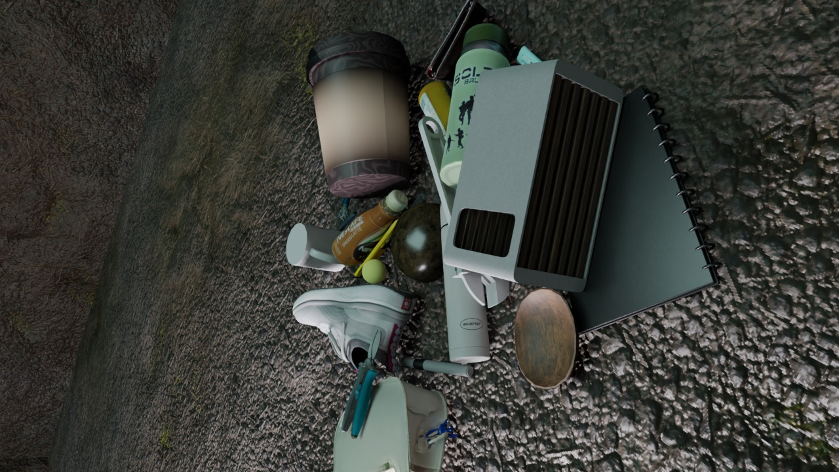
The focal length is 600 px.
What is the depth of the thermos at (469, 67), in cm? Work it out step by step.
Opposite edges: (494, 23), (445, 184)
Real size across the line of sight ≈ 22.2 cm
Size in the image = √((494 - 445)² + (184 - 23)²) = 168 px
Depth = focal length × real size / size in the image = 600 × 22.2 / 168 = 79.3 cm
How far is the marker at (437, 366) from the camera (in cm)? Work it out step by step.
Opposite edges: (401, 360), (473, 372)
Real size across the line of sight ≈ 10.3 cm
Size in the image = √((473 - 401)² + (372 - 360)²) = 73 px
Depth = focal length × real size / size in the image = 600 × 10.3 / 73 = 84.7 cm
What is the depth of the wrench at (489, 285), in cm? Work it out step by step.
Opposite edges: (418, 125), (497, 304)
Real size across the line of sight ≈ 25.7 cm
Size in the image = √((497 - 418)² + (304 - 125)²) = 196 px
Depth = focal length × real size / size in the image = 600 × 25.7 / 196 = 78.7 cm
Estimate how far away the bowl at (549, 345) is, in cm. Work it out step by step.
Opposite edges: (540, 288), (549, 389)
Real size across the line of sight ≈ 11.6 cm
Size in the image = √((549 - 540)² + (389 - 288)²) = 101 px
Depth = focal length × real size / size in the image = 600 × 11.6 / 101 = 68.9 cm
